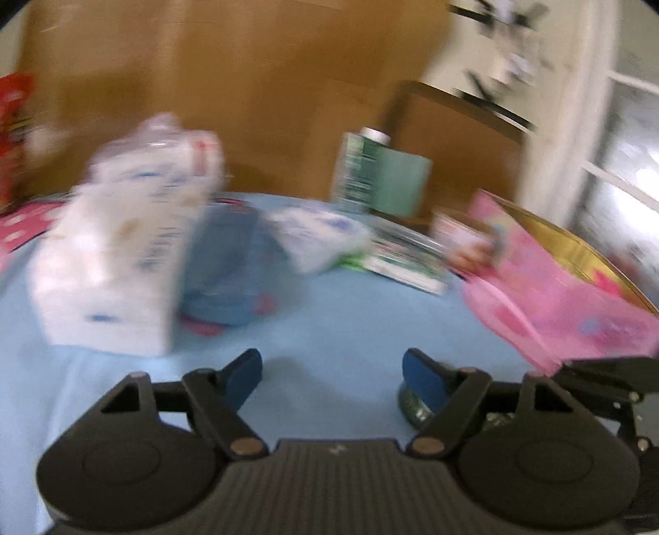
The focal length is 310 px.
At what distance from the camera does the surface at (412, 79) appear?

approximately 42.7 centimetres

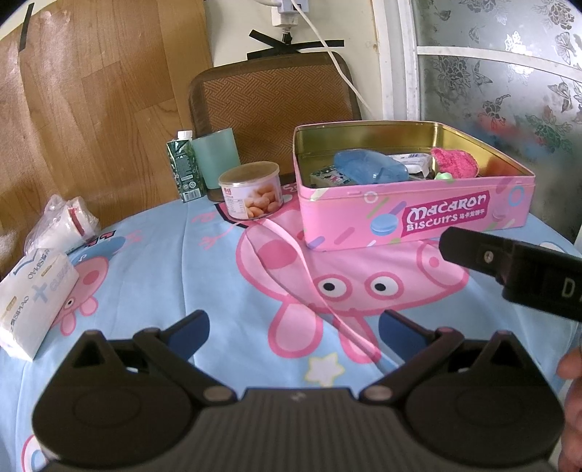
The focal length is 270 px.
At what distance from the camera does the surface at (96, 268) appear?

approximately 31.4 centimetres

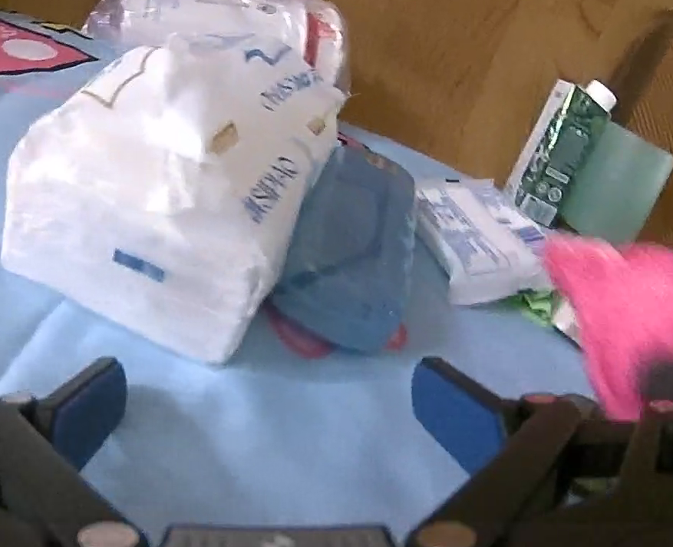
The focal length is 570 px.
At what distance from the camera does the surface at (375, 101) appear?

approximately 50.3 centimetres

